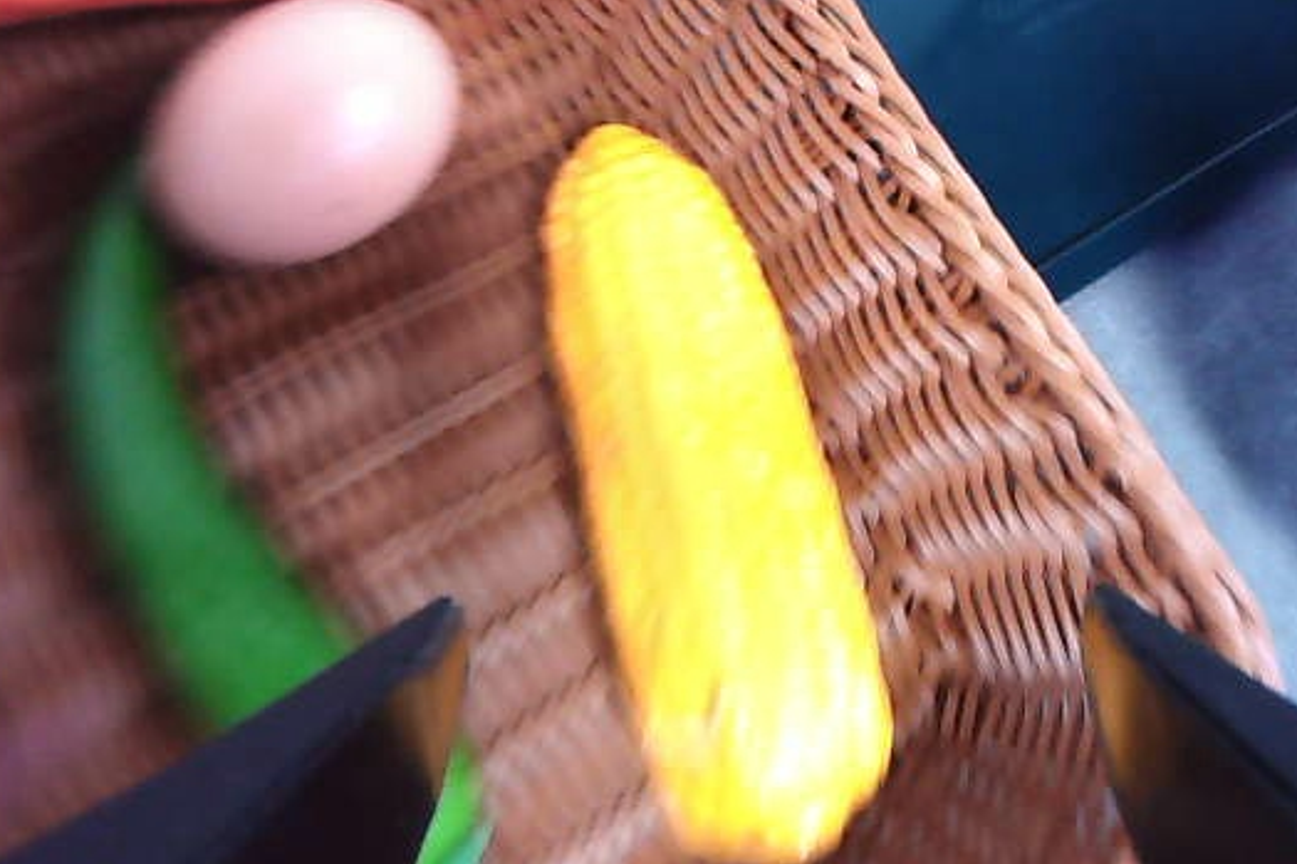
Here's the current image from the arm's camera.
Length of the yellow corn (longest side) in cm?
=> ~14.5 centimetres.
With the gripper opened to 3 centimetres, will the yellow corn fit between the fingers? Return a boolean.
=> False
Distance between the pinkish egg-like ball at x=305, y=125 and the yellow corn at x=711, y=575 please
Use cm.
=> ~11.2 centimetres.
